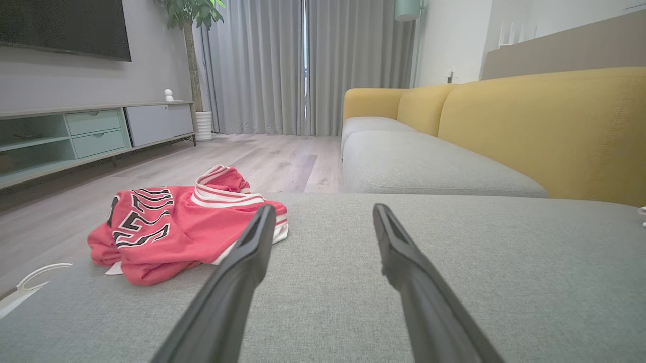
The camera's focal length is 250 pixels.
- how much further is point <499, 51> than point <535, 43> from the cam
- 30 centimetres
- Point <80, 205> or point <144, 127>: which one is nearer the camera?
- point <80, 205>
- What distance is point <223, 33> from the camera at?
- 349 centimetres
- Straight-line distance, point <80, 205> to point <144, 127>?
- 101 centimetres
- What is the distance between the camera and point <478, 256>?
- 30 centimetres
